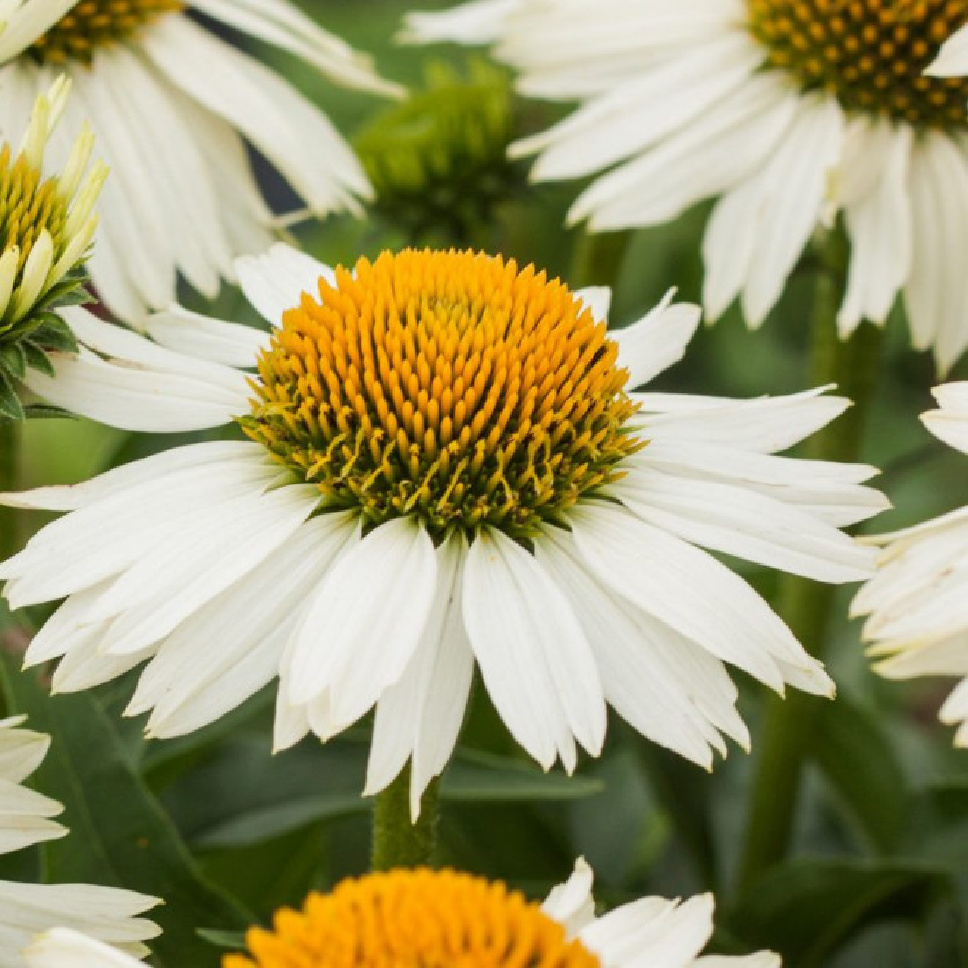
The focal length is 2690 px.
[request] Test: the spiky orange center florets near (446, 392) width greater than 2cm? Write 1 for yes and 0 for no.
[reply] 1
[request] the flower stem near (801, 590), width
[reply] around 0.6cm
